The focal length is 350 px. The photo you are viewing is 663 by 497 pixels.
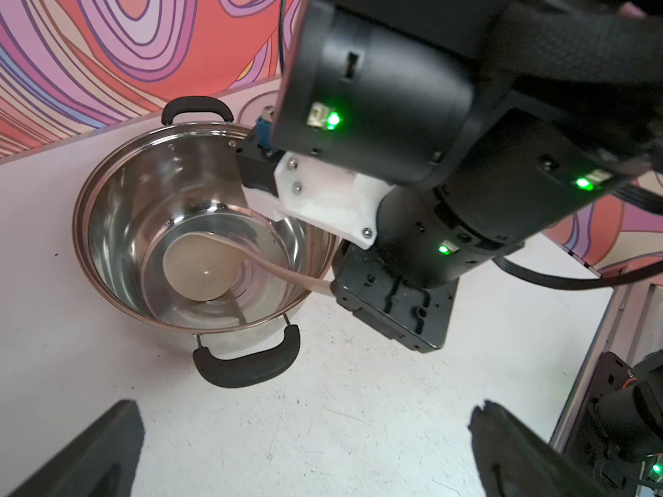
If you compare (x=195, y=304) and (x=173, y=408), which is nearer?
(x=173, y=408)

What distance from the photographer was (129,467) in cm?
9.0

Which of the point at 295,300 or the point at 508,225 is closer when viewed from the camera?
the point at 508,225

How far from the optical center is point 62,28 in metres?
0.430

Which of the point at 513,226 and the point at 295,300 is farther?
the point at 295,300

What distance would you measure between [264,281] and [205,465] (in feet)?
0.632

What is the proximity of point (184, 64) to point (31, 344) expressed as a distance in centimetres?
47.8

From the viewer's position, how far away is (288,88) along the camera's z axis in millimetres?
92

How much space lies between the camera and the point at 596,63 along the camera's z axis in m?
0.085

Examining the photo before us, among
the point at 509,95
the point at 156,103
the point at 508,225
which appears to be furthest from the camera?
the point at 156,103

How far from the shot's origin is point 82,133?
53.1 centimetres

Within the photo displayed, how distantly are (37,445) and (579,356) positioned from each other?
633 mm

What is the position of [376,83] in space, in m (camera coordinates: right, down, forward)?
(0.012, -0.042, 0.092)

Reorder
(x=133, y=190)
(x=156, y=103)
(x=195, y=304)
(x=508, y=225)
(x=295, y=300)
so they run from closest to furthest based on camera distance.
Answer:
(x=508, y=225) → (x=295, y=300) → (x=133, y=190) → (x=195, y=304) → (x=156, y=103)

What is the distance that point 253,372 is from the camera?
0.861 feet

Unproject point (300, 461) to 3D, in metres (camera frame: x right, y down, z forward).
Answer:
(-0.032, 0.194, 0.349)

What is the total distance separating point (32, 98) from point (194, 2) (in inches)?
11.19

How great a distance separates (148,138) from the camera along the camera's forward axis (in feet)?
1.212

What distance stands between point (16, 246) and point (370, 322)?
44.6 centimetres

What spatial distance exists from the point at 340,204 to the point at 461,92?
108mm

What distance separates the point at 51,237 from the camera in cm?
40.7

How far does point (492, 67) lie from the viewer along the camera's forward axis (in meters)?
0.094

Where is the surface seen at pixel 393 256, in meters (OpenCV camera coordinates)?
(0.033, 0.004, 0.188)
